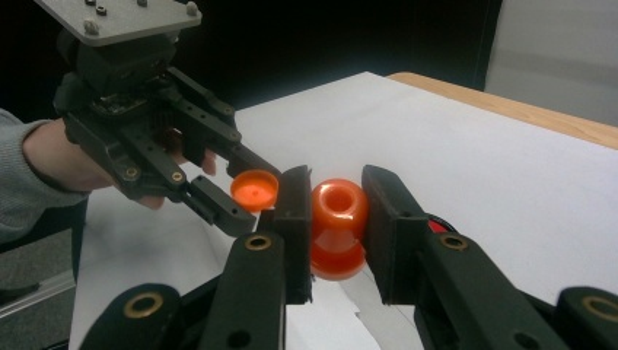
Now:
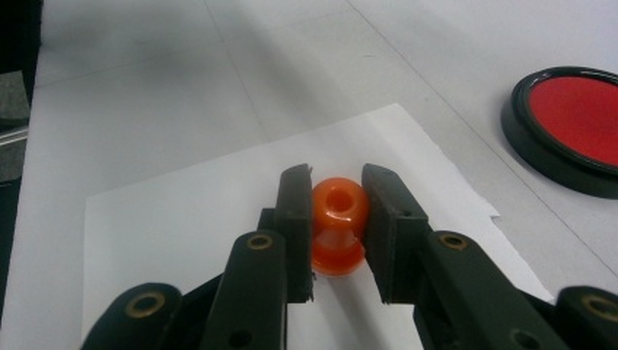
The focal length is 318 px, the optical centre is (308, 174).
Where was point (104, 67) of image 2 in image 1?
[125, 250]
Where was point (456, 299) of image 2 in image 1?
on the gripper
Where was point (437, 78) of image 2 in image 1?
hidden
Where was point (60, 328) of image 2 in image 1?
out of view
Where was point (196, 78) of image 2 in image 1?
[183, 249]
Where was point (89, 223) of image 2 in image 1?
out of view
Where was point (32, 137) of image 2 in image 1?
[79, 305]
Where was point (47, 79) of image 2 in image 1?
[88, 263]
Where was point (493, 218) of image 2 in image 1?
[359, 314]
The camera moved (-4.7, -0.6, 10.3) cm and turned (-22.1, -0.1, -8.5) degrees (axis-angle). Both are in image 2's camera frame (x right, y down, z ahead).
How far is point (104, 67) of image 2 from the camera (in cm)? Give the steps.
In image 1: (125, 250)
Lens distortion: small
With the camera's turn undone = (125, 250) rotated by (22.1, 0.1, 8.5) degrees = (126, 98)
Shift in y = 98 − 67 = 31 px
Pixels from centre = 98 − 174 = -76 px
Depth = (focal length × move down − pixels from centre × move ahead) / shift = (318 × (-0.6) − (-76) × 10.3) / 31 = (-190.8 − (-782.8)) / 31 = 592 / 31 = 19.1 cm
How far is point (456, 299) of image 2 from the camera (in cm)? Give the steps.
In image 1: it moves with the camera, so can't triangulate
Depth ≈ 5.2 cm
